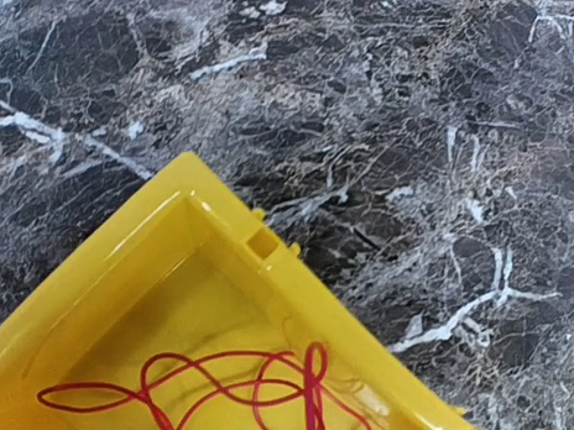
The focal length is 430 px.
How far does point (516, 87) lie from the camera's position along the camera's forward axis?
0.819 ft

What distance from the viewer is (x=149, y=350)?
0.558 ft

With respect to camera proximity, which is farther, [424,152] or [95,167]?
[424,152]

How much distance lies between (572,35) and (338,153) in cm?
25.9

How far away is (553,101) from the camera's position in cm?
25.4

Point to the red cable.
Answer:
[223,392]

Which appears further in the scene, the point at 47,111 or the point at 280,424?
the point at 47,111

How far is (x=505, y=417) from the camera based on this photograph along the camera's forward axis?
190 millimetres

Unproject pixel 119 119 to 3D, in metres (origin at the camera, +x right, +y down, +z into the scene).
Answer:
(-0.084, -0.048, 0.198)

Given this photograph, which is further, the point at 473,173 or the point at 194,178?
the point at 473,173

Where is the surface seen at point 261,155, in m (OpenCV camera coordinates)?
(-0.012, -0.029, 0.205)

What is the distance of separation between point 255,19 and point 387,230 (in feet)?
0.458

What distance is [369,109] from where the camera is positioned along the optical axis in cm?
22.2

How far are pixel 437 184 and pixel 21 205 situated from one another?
213 mm

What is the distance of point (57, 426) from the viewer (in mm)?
143

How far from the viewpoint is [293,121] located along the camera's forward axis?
21.3cm

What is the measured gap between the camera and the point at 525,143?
238mm

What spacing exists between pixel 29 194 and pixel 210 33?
0.127 metres
